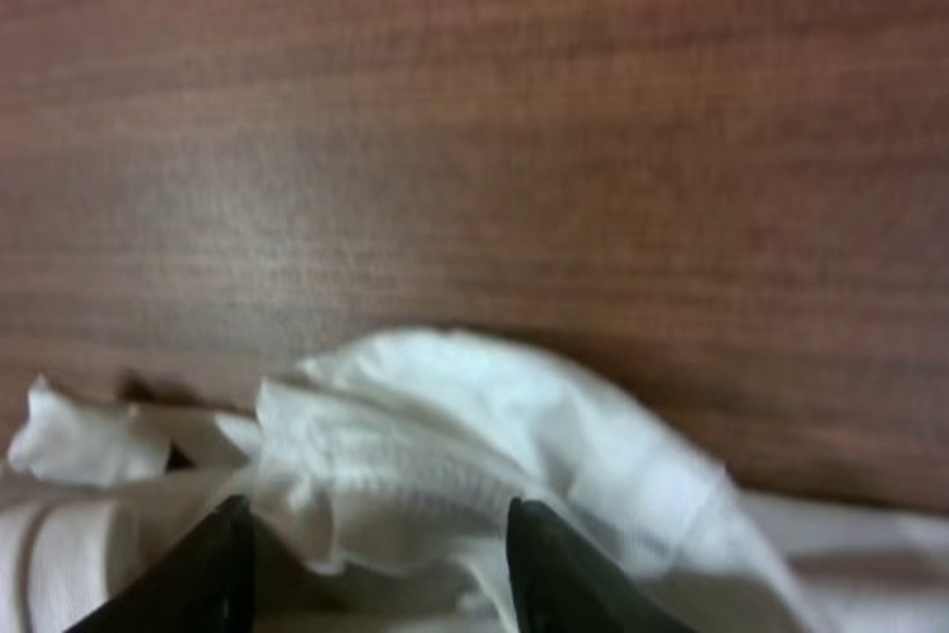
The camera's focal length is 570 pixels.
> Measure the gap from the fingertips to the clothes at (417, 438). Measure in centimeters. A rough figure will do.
2 centimetres
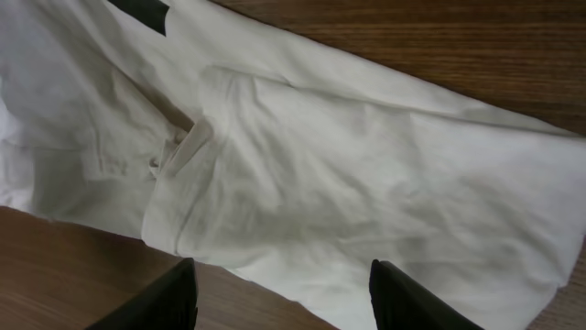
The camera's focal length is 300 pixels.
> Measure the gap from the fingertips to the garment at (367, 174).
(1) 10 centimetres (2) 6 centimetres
1
